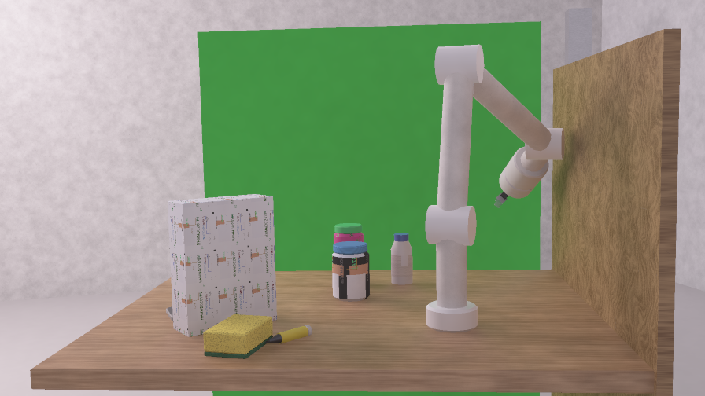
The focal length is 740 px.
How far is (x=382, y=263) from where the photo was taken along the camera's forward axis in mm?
1923

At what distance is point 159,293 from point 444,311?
613 millimetres

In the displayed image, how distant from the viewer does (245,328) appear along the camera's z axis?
1.065 meters

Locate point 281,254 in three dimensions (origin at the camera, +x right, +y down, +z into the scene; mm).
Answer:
(-186, 149, 1940)

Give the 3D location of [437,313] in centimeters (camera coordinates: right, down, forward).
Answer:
(13.1, 17.9, 115.3)

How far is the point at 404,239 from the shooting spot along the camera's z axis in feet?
4.908

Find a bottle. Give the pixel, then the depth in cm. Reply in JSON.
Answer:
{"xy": [401, 260], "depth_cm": 149.2}

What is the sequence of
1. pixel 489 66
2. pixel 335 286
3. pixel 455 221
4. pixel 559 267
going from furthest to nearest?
pixel 489 66 > pixel 559 267 > pixel 335 286 > pixel 455 221

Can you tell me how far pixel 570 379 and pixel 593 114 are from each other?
0.488m

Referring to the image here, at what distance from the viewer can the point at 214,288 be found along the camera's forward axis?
1.175 meters

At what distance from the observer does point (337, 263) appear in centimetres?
136.1

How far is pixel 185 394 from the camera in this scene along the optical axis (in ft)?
8.753

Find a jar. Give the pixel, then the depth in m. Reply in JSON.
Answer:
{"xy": [350, 271], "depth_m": 1.353}

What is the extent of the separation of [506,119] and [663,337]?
0.500 m

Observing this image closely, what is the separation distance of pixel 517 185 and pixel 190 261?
0.705 meters

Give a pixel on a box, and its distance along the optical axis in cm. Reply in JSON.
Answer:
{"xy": [221, 260], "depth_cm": 117.8}

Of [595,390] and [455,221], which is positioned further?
[455,221]

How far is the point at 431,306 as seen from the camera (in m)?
1.173

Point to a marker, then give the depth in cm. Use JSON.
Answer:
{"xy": [291, 335], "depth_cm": 111.6}

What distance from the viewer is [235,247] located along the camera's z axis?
1.191 meters
